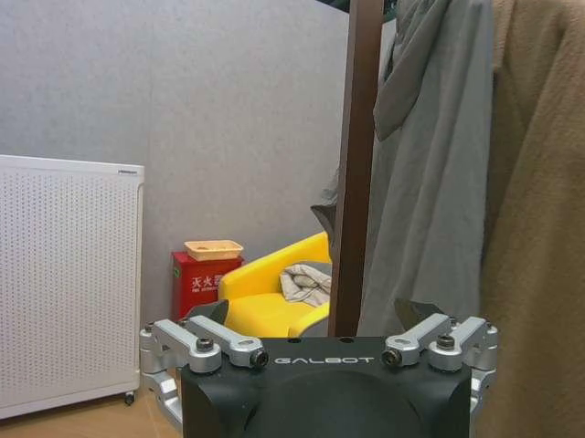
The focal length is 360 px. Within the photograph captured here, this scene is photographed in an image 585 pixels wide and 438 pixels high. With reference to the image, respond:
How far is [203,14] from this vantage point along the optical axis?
68.69 inches

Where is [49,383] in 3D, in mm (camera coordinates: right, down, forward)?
(-891, 579, 1302)

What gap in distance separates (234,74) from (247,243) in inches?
35.67

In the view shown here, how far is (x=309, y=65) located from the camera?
82.23 inches

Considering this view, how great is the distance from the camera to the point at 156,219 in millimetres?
1768

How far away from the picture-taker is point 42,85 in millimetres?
1463

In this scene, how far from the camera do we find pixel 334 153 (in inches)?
88.77

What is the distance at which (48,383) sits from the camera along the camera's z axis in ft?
4.266

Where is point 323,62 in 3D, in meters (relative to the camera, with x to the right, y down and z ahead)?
(0.169, -0.966, 2.136)

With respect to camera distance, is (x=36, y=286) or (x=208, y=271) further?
(x=208, y=271)

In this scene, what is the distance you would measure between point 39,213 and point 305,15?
1.689m

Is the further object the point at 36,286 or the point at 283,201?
the point at 283,201

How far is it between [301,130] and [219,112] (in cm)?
50.0

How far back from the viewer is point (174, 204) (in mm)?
1807

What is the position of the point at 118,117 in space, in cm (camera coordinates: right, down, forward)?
(-79.6, -48.6, 161.8)

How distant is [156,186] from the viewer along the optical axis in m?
1.748

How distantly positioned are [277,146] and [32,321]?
1.395m

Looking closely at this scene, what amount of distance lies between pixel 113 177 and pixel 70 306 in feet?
1.618

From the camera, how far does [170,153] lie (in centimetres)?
176.2

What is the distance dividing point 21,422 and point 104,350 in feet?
1.109

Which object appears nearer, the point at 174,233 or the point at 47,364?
the point at 47,364
